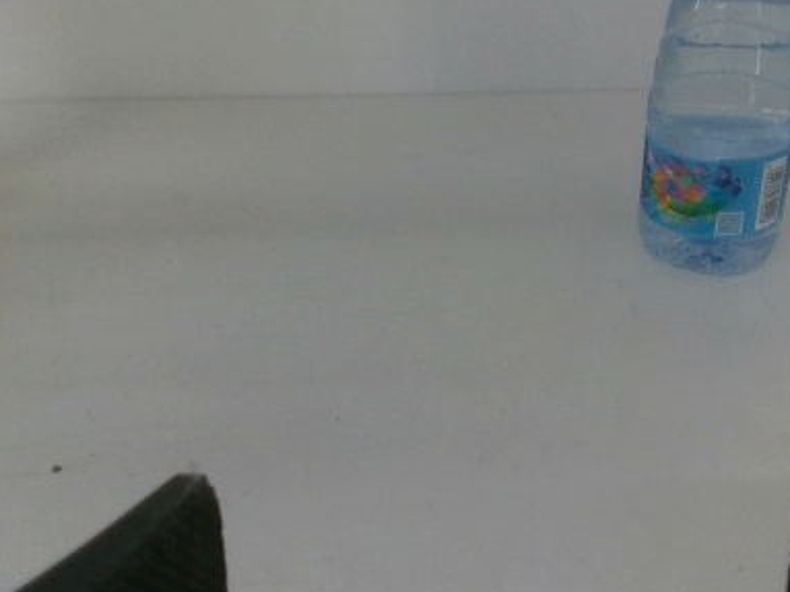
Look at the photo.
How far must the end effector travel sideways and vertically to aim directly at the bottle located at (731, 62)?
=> Roughly 10.4cm to the right and 2.7cm up.
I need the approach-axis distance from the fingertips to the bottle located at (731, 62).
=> Something like 29.4cm.
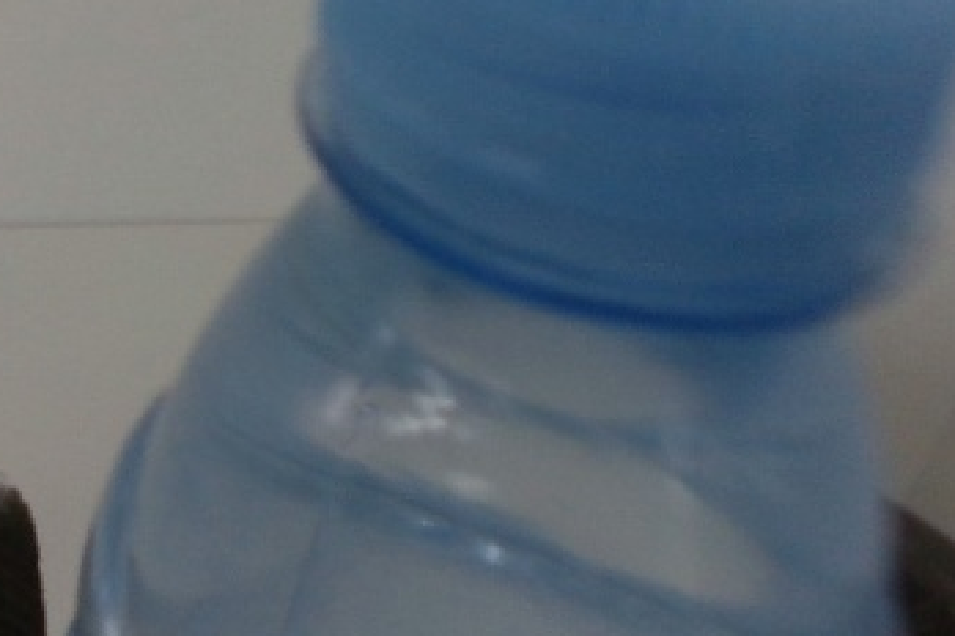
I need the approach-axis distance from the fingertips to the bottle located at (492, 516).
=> Something like 12.6cm.
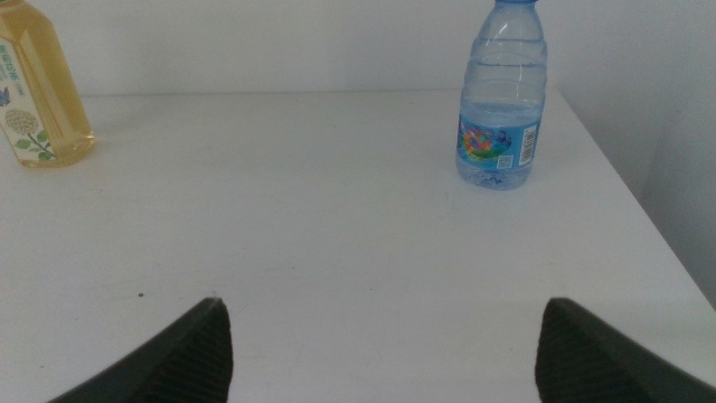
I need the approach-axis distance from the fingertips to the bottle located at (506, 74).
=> Something like 29.3cm.
